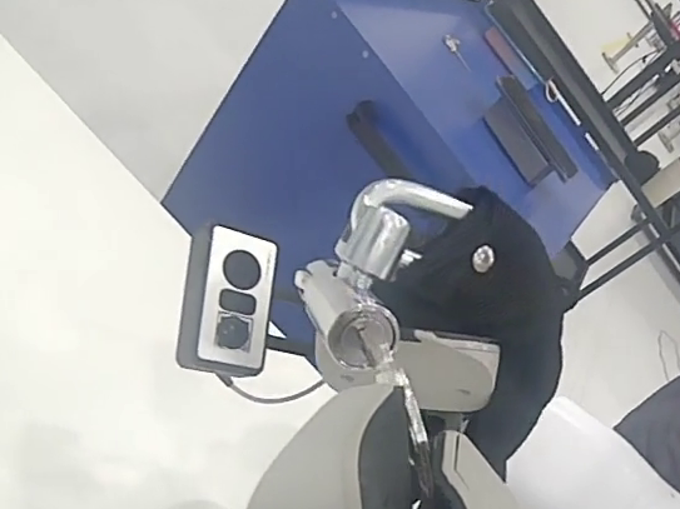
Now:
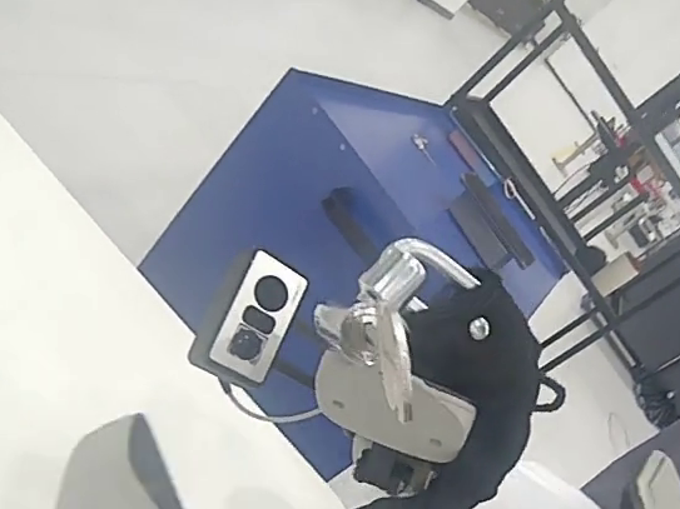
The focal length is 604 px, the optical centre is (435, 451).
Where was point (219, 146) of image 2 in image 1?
[244, 60]
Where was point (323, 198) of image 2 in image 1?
[347, 112]
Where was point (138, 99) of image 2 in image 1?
[158, 14]
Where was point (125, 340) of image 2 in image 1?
[149, 279]
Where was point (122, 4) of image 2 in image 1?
out of view
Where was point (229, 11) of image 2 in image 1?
out of view
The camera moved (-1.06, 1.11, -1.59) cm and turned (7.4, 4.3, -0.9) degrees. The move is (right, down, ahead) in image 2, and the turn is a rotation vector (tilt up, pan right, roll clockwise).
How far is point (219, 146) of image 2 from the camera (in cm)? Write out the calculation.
Match in image 1: (244, 60)
Lens distortion: too large to triangulate
Estimated depth ~ 193.4 cm
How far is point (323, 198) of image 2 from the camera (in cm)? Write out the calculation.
Match in image 1: (347, 112)
Lens distortion: too large to triangulate
Estimated depth ~ 69.5 cm
